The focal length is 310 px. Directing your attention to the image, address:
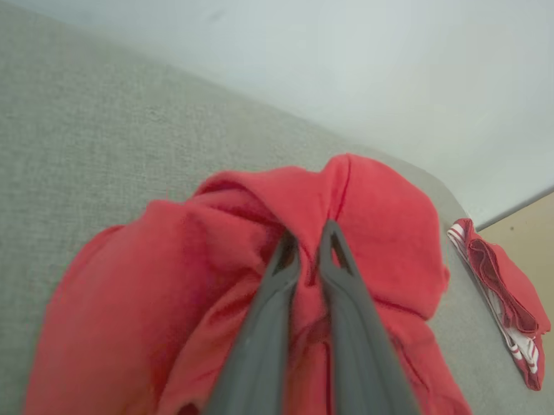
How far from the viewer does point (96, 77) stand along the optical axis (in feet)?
0.66

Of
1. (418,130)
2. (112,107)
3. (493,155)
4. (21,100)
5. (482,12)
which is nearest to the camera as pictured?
(21,100)

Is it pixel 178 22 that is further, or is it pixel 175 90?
pixel 178 22

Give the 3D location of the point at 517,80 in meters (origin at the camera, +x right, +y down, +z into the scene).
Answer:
(0.438, -0.235, 0.511)

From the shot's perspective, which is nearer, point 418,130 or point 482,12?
point 482,12

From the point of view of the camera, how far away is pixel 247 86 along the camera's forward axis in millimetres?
429

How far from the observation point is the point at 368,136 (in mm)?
554

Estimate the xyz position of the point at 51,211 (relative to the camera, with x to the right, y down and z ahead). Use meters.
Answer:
(-0.094, 0.002, 0.133)

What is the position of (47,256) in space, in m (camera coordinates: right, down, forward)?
(-0.089, 0.019, 0.122)

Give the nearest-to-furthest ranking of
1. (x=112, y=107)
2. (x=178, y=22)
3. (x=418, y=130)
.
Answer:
(x=112, y=107)
(x=178, y=22)
(x=418, y=130)

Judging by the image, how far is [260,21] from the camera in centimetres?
36.5

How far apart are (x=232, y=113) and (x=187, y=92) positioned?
0.131ft

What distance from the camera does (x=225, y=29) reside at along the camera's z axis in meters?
0.37

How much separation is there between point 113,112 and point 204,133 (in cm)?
6.1

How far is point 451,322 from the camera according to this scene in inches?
11.11

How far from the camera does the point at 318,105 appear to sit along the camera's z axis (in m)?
0.48

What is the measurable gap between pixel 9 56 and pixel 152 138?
0.08 m

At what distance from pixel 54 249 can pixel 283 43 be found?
1.188 ft

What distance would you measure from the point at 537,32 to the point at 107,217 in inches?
25.18

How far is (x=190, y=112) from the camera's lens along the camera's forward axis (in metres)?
0.24

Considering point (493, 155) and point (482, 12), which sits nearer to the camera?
point (482, 12)

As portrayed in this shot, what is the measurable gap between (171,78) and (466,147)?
2.093 feet

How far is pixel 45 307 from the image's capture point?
0.11 meters
